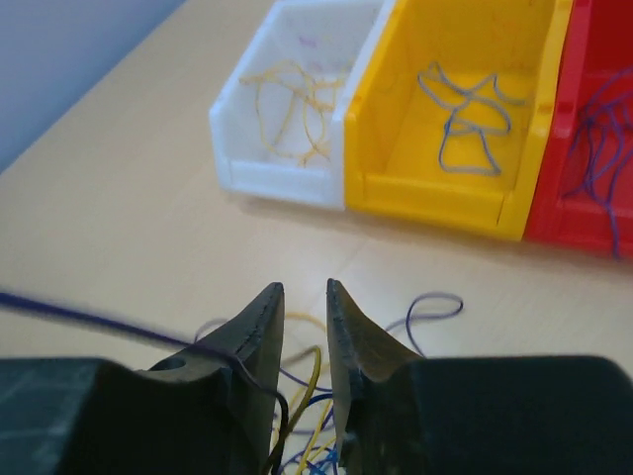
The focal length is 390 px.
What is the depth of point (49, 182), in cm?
48.8
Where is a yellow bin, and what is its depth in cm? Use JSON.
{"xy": [449, 47], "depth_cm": 32.1}
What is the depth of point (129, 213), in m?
0.410
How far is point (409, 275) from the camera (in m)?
0.279
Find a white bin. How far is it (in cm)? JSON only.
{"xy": [321, 40], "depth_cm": 37.2}
